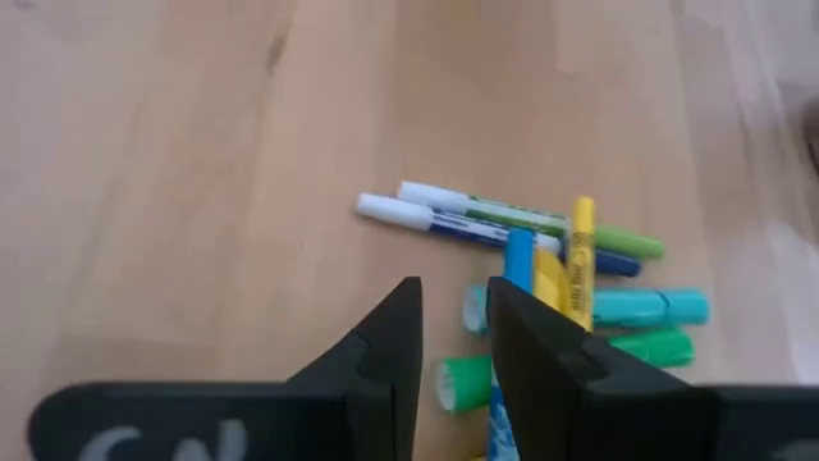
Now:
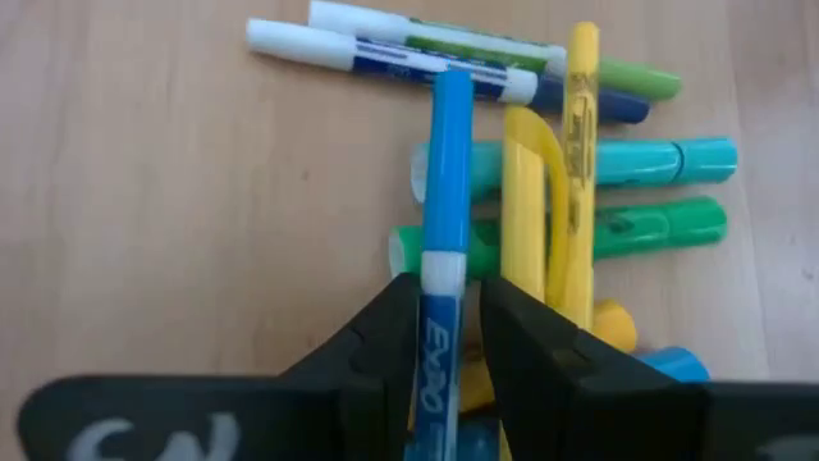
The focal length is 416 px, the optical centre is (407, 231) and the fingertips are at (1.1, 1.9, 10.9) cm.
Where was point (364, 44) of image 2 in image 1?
[437, 214]
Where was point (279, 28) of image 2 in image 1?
[380, 200]
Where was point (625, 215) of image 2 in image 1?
[616, 344]
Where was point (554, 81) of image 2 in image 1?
[566, 241]
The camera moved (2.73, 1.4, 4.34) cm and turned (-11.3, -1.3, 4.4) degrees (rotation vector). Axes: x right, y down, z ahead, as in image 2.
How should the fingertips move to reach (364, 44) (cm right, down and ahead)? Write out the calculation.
In image 1: (437, 214)
Lens distortion: small
Without the rotation = (437, 214) rotated by (11.3, 1.3, -4.4) degrees = (443, 127)
Disparity in y = 127 - 44 = 83 px
Pixels from centre = 127 - 231 = -104 px
Depth = (focal length × move down - pixels from centre × move ahead) / disparity = (416 × 1.4 - (-104) × 4.34) / 83 = (582.4 - (-451.36)) / 83 = 1033.76 / 83 = 12.5 cm
Right of the camera = (x - centre x) × depth / focal length = (364 - 407) × 12.5 / 416 = -1.3 cm
Down from the camera = (y - centre y) × depth / focal length = (44 - 231) × 12.5 / 416 = -5.6 cm
From the fingertips = (right, down, depth) - fingertips = (-1.3, -5.6, 12.5) - (1.1, 1.9, 10.9) = (-2.4, -7.5, 1.6) cm
Would closing now pinch that exact spot? no
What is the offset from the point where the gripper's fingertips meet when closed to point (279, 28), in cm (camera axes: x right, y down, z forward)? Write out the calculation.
In image 1: (380, 200)
Lens distortion: small
Without the rotation = (380, 200) rotated by (11.3, 1.3, -4.4) degrees = (383, 117)
Disparity in x = 383 - 279 = 104 px
Pixels from centre = 383 - 407 = -24 px
Depth = (focal length × move right - pixels from centre × move ahead) / disparity = (416 × 2.73 - (-24) × 4.34) / 104 = (1135.68 - (-104.16)) / 104 = 1239.84 / 104 = 11.9 cm
Right of the camera = (x - centre x) × depth / focal length = (279 - 407) × 11.9 / 416 = -3.7 cm
Down from the camera = (y - centre y) × depth / focal length = (28 - 231) × 11.9 / 416 = -5.8 cm
From the fingertips = (right, down, depth) - fingertips = (-3.7, -5.8, 11.9) - (1.1, 1.9, 10.9) = (-4.8, -7.7, 1.0) cm
Would closing now pinch that exact spot? no
